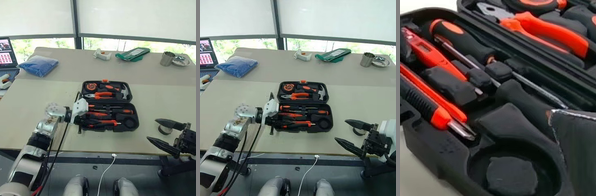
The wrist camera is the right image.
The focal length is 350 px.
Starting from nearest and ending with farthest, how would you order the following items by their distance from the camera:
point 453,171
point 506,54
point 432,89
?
point 453,171, point 432,89, point 506,54

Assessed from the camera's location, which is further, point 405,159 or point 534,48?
point 534,48

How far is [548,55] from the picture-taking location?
329mm

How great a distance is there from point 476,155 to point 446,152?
0.02 m

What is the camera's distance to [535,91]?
30.5 centimetres

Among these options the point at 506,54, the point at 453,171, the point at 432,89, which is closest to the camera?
the point at 453,171

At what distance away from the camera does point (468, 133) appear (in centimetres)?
25.5

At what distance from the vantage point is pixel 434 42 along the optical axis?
35.4 centimetres

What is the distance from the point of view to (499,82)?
1.024 feet

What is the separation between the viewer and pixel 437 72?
30.0cm

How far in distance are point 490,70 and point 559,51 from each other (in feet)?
0.22

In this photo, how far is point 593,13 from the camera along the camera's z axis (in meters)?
0.41

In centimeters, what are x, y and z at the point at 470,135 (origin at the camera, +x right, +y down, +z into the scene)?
(-1.9, 2.7, 25.5)

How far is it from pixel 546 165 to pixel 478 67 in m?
0.12

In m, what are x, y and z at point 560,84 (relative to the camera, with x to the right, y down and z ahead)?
(0.051, -0.011, 0.309)

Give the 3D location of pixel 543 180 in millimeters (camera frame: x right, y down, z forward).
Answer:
(29, 52, 233)

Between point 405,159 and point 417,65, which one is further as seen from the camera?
point 417,65

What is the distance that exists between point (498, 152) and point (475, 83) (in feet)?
0.24

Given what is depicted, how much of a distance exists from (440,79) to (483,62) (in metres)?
0.05

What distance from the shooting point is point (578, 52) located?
36.0 centimetres

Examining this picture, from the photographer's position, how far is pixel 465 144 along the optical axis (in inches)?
9.77

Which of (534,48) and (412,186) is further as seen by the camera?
(534,48)

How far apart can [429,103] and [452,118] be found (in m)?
0.02
